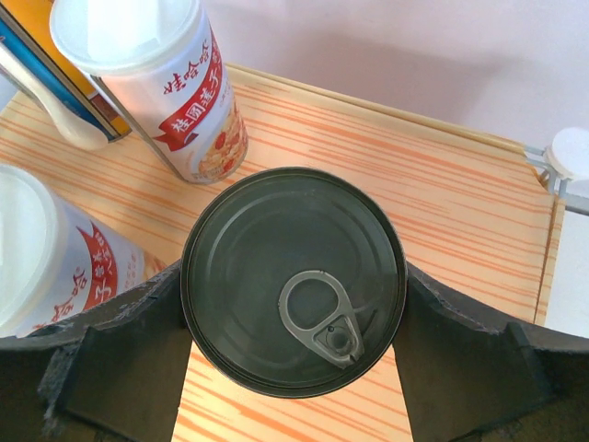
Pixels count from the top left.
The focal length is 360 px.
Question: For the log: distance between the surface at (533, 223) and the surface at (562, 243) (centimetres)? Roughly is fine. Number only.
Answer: 39

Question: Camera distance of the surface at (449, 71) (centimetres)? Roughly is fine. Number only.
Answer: 42

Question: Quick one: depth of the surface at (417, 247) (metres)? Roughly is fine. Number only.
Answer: 0.23

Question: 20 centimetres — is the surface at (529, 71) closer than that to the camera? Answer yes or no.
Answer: no

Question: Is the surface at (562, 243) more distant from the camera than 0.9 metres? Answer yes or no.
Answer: no

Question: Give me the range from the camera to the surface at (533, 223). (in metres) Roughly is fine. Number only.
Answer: 0.23

